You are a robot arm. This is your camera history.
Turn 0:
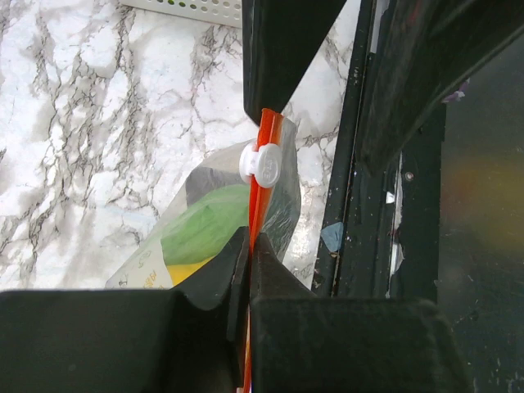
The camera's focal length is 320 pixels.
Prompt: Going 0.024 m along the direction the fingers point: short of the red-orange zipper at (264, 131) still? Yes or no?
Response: no

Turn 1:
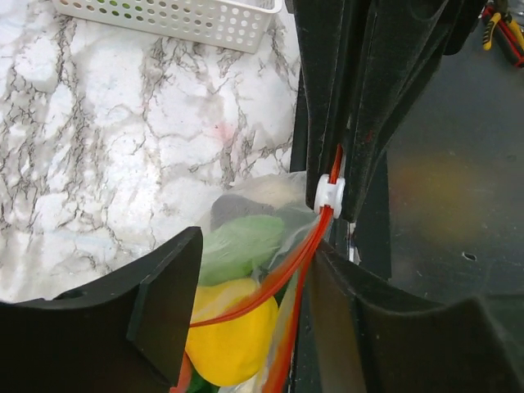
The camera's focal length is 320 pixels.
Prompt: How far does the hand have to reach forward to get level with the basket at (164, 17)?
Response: approx. 0.368 m

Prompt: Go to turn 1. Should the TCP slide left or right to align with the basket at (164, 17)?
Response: left

